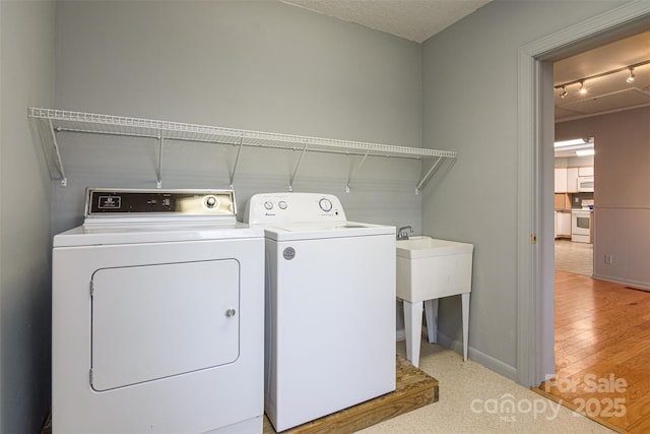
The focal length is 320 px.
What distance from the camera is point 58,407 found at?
1107 millimetres

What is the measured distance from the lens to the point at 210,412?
1314mm

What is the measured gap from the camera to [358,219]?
2.50 metres

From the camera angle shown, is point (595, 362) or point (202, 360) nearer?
point (202, 360)

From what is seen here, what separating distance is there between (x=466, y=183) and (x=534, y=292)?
846 mm

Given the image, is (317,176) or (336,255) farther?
(317,176)

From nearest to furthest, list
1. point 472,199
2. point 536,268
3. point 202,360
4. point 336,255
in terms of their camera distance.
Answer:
point 202,360 → point 336,255 → point 536,268 → point 472,199

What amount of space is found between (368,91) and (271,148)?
3.07ft

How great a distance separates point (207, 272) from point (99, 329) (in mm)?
401

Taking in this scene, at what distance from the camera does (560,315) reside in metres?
3.23

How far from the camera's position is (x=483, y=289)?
7.33 feet

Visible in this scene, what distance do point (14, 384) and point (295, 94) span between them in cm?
203

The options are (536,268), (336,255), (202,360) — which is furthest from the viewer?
(536,268)

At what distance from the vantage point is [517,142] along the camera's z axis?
1994 mm

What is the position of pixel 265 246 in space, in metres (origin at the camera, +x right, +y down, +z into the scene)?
(-0.28, 0.14, 1.51)

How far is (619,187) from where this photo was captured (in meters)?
4.57

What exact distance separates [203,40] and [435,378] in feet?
8.27

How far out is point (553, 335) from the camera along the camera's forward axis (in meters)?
2.05

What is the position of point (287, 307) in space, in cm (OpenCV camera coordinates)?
(-16, 40, 143)

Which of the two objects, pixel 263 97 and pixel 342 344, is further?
pixel 263 97

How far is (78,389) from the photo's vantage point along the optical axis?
112 cm

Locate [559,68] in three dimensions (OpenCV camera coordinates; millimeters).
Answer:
(2328, -1475, 3221)

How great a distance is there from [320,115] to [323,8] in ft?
2.42
